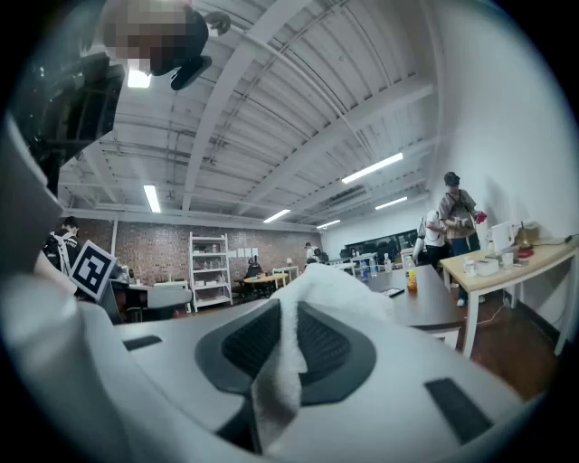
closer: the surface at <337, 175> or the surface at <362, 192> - the surface at <337, 175>
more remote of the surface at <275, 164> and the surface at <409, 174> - the surface at <409, 174>
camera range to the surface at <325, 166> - 9.8 feet
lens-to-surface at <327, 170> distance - 10.3 feet
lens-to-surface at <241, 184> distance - 10.6 feet
